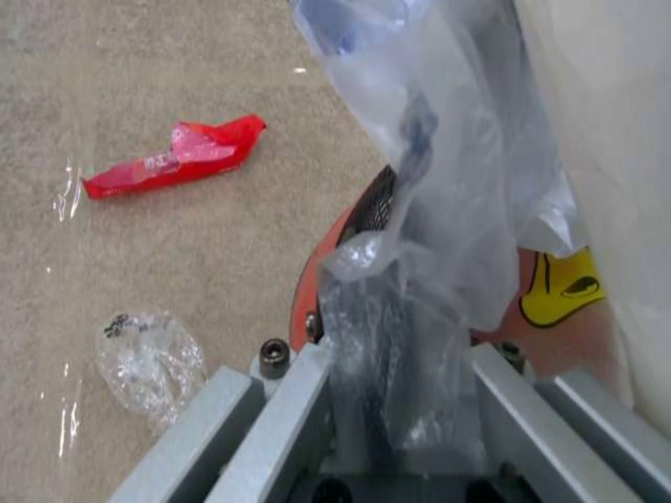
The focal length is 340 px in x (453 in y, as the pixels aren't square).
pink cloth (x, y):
not found
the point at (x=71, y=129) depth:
18.2 inches
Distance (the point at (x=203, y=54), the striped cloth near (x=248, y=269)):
not visible
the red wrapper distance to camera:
17.9 inches
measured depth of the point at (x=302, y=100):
22.7 inches
